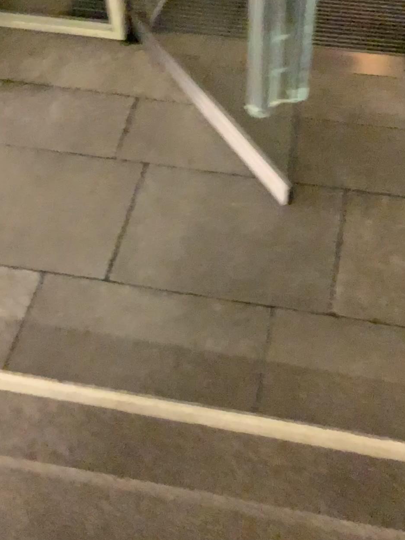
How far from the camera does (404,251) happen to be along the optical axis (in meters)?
2.41

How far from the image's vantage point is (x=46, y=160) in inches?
107

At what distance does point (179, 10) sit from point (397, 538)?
2.55m

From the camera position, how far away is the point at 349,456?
6.08 feet

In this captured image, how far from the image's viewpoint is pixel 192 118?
283 cm

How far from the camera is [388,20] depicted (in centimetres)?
316

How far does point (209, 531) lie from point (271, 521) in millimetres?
142

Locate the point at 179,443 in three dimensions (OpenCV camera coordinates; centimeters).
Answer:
(-6, 47, 189)

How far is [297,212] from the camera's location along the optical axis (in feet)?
8.29

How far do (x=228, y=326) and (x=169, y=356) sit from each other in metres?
0.21

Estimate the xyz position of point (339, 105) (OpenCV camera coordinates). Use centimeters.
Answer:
(57, -68, 284)

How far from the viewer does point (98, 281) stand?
7.85 feet

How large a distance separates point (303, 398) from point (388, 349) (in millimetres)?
325

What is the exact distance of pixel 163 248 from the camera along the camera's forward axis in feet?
8.07

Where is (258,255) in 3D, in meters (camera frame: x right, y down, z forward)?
(0.19, -0.05, 2.42)

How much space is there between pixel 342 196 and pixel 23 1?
1913 millimetres

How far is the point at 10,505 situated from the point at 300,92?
5.57 feet

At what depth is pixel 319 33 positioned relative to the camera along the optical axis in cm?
311
